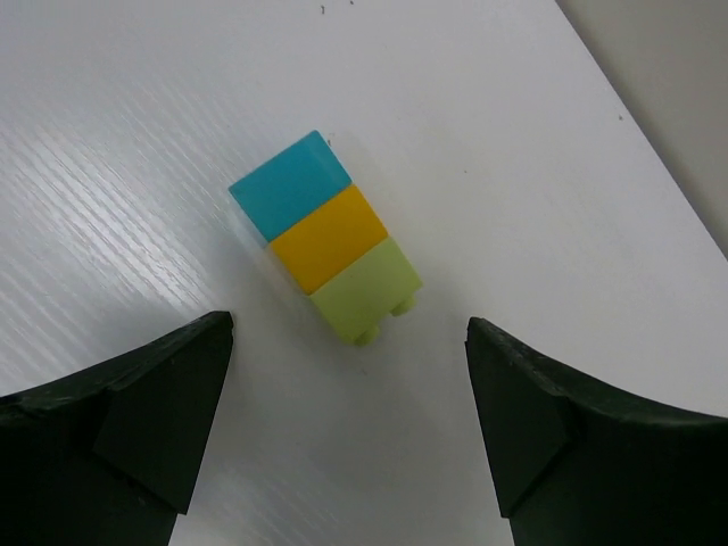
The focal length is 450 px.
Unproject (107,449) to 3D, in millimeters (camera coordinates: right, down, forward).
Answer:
(-47, 32, 81)

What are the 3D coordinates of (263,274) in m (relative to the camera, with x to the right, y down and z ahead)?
(-0.036, -0.001, 0.161)

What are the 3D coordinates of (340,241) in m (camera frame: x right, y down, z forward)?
(-0.007, -0.011, 0.134)

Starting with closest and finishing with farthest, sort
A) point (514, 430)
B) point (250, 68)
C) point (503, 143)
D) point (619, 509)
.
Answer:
point (619, 509) < point (514, 430) < point (250, 68) < point (503, 143)

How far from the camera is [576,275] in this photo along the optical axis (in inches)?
7.86

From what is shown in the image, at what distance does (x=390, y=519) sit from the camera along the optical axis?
0.566 ft

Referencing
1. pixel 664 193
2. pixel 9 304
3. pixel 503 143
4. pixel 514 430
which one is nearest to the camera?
pixel 514 430

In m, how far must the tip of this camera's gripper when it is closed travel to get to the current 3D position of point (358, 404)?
0.04

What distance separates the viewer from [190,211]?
6.09 inches

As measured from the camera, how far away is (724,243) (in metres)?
0.22

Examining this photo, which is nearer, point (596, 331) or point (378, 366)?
point (378, 366)

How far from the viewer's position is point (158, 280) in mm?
151

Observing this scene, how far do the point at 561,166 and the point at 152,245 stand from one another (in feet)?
0.56

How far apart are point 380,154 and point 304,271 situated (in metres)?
0.07

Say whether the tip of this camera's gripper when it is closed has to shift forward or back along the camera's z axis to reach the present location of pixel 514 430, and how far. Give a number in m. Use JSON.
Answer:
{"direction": "back", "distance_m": 0.049}

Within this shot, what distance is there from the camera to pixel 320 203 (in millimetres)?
132

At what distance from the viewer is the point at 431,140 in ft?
0.59

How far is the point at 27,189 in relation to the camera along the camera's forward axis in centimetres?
14.1

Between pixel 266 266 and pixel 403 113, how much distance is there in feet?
0.27

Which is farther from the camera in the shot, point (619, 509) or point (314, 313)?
point (314, 313)

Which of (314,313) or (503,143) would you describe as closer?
(314,313)

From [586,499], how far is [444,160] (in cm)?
14.1

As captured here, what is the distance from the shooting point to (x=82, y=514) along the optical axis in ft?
0.25

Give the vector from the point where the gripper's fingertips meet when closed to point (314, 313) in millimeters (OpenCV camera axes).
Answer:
(-12, -3, 16)

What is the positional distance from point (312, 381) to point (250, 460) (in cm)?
3.5

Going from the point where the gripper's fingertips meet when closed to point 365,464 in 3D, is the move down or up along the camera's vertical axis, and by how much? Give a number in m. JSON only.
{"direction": "down", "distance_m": 0.055}
